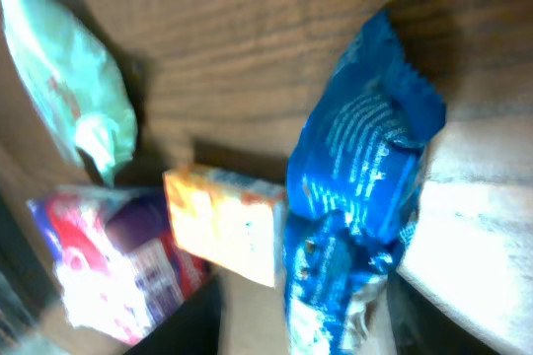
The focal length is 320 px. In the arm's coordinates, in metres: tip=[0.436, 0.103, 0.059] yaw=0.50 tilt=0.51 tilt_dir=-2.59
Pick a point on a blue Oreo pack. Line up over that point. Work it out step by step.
Blue Oreo pack: at (377, 118)
Where the gripper would land: (367, 195)
Offset right in the picture ~ 0.012 m
Offset up in the picture ~ 0.048 m
Picture right, in the arm's axes = (cos(yaw), sin(yaw)) = (cos(0.50), sin(0.50)) = (0.878, 0.479)
Picture up, in the arm's axes = (-sin(yaw), cos(yaw)) = (-0.479, 0.878)
Move = offset right * picture right + offset up * picture up = 0.012 * (0.878, 0.479) + 0.048 * (-0.479, 0.878) = (-0.012, 0.048) m
New position = tip + move = (0.436, 0.103) + (-0.012, 0.048) = (0.424, 0.151) m
Length of the move = sqrt((-0.012)**2 + 0.048**2) = 0.049 m
Lined up before moving (within 0.02 m)? 0.049 >= 0.02, so no
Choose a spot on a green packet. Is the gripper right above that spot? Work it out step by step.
Green packet: at (67, 69)
Where the gripper would land: (367, 195)
Offset right in the picture ~ -0.170 m
Offset up in the picture ~ 0.048 m
Picture right, in the arm's axes = (cos(yaw), sin(yaw)) = (cos(0.50), sin(0.50)) = (0.878, 0.479)
Picture up, in the arm's axes = (-sin(yaw), cos(yaw)) = (-0.479, 0.878)
Move = offset right * picture right + offset up * picture up = -0.170 * (0.878, 0.479) + 0.048 * (-0.479, 0.878) = (-0.172, -0.039) m
New position = tip + move = (0.436, 0.103) + (-0.172, -0.039) = (0.264, 0.064) m
Length of the move = sqrt((-0.172)**2 + (-0.039)**2) = 0.176 m
Lined up (within 0.02 m)? 0.176 >= 0.02, so no
